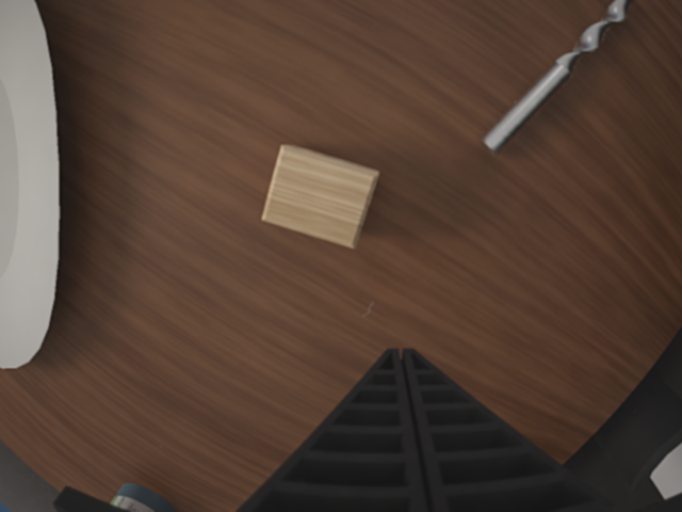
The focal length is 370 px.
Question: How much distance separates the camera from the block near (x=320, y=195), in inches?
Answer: 4.8 inches

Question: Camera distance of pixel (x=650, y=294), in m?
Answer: 0.141 meters

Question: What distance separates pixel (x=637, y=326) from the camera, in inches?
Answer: 5.8 inches

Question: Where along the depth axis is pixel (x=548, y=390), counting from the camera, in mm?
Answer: 160 millimeters

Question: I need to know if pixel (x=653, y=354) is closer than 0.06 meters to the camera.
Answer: no

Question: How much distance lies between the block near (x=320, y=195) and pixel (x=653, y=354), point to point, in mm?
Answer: 202 millimeters

